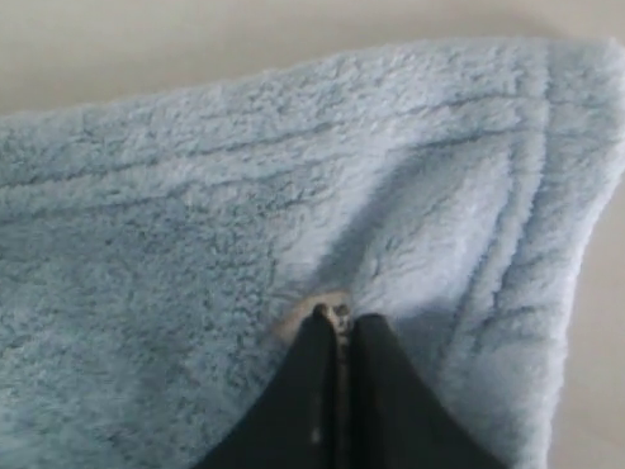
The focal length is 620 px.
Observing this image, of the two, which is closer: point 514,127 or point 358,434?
point 358,434

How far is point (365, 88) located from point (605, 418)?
80mm

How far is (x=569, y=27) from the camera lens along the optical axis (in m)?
0.12

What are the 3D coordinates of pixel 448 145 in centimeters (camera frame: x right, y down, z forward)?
(2.8, -1.9, 12.8)

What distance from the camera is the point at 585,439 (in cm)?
11.9

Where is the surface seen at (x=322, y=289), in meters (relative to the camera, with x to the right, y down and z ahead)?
(0.002, 0.011, 0.130)

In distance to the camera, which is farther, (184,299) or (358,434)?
(184,299)

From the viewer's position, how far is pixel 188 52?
5.69 inches

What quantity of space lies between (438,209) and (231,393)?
0.06 metres

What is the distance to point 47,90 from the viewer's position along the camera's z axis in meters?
0.15

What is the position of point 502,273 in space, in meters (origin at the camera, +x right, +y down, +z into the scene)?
(0.038, 0.008, 0.123)

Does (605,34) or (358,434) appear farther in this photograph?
(605,34)

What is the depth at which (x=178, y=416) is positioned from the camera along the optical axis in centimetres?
13.2

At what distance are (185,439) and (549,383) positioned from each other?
0.07 metres

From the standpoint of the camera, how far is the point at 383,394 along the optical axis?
0.09 meters

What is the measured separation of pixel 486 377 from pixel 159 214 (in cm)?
7.5

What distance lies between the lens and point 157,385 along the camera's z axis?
0.439 ft

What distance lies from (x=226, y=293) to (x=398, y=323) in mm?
36

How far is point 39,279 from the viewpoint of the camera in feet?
0.46

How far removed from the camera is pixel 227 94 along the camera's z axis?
136 mm

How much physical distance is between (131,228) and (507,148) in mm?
81
